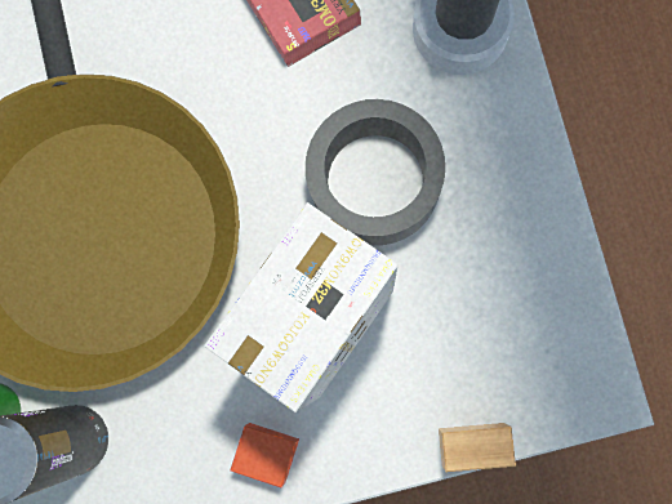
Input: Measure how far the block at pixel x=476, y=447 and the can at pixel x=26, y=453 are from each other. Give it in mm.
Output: Looks like 299 mm.
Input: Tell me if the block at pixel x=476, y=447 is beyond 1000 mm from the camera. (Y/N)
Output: N.
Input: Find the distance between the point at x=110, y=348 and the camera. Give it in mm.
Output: The point at x=110, y=348 sits about 610 mm away.
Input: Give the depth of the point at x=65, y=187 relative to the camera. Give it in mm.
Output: It's 630 mm away.
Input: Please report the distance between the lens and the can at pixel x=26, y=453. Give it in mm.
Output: It's roughly 473 mm from the lens.
